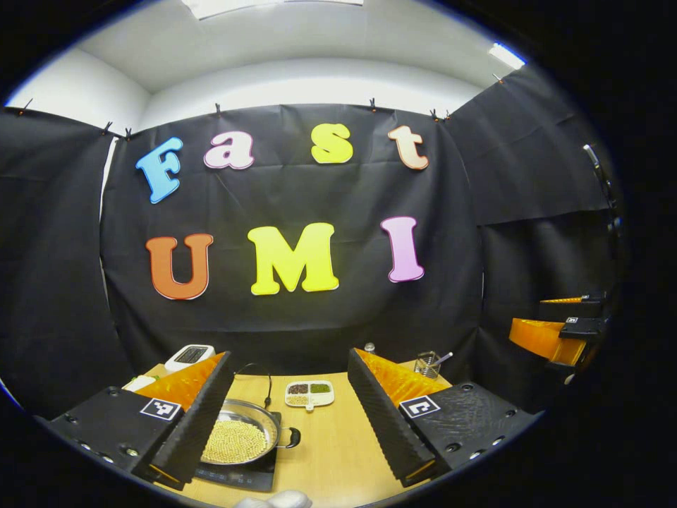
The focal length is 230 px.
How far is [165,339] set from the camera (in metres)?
0.654

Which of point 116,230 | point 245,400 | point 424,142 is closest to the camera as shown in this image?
point 245,400

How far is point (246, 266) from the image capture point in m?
0.761

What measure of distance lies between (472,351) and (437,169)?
97.3 centimetres

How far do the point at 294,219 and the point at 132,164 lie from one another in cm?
89.0

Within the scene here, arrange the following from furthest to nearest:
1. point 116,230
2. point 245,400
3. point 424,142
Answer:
1. point 424,142
2. point 116,230
3. point 245,400

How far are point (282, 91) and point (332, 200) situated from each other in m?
0.756

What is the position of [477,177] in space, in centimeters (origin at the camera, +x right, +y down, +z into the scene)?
(68.9, -41.0, 88.3)

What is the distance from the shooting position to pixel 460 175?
93.5 cm

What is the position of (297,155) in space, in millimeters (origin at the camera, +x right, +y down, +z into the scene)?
(-149, -461, 837)

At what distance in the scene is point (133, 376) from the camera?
22.29 inches

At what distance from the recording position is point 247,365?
716 millimetres

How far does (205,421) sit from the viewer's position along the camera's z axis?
61 mm

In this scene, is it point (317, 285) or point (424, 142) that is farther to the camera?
point (424, 142)

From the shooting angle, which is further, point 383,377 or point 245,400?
point 245,400

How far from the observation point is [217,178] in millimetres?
758

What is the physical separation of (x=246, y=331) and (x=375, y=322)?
1.640 feet

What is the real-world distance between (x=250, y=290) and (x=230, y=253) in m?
0.170

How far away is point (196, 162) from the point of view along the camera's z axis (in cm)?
73.9

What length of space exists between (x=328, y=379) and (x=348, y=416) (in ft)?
0.753

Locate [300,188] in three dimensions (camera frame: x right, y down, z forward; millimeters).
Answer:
(-141, -287, 829)

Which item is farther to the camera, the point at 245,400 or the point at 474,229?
the point at 474,229

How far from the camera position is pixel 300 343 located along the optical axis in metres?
0.780
